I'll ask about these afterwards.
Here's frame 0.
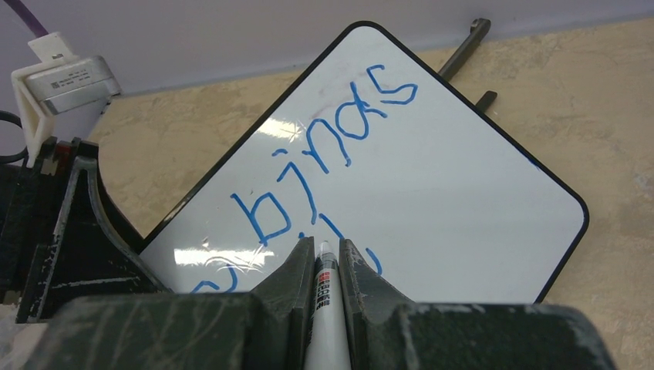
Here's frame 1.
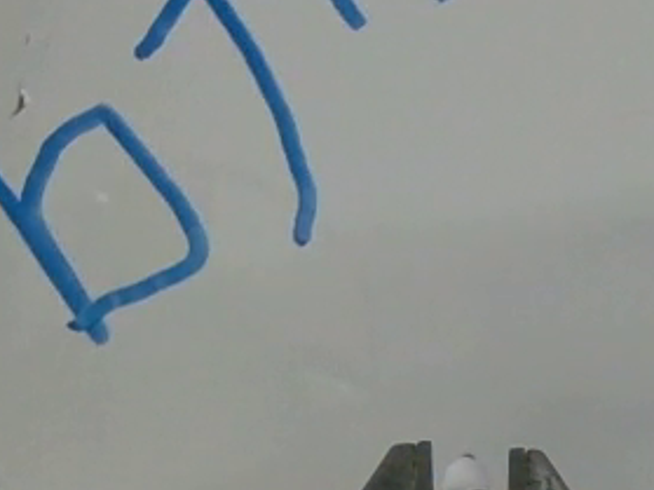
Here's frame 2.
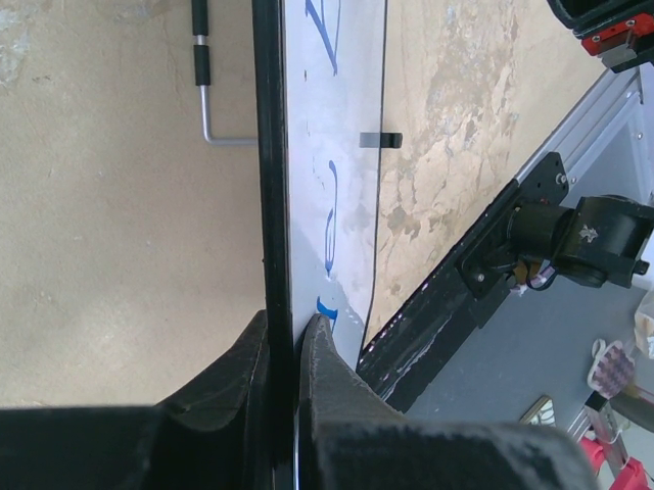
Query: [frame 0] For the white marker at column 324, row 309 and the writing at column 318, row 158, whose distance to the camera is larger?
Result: writing
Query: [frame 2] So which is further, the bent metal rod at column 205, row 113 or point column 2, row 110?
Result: bent metal rod at column 205, row 113
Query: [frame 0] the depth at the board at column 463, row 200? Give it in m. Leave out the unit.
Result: 0.304
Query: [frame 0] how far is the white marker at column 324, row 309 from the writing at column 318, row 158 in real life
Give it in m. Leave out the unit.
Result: 0.210
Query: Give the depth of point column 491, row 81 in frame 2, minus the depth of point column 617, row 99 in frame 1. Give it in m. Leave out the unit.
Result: 0.242
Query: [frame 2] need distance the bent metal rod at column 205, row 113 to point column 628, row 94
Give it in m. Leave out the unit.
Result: 0.591
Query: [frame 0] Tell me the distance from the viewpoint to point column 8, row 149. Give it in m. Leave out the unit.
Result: 0.657
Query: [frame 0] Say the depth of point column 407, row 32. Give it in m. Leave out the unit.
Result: 0.559
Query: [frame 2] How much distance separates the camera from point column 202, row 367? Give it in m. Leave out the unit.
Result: 0.361
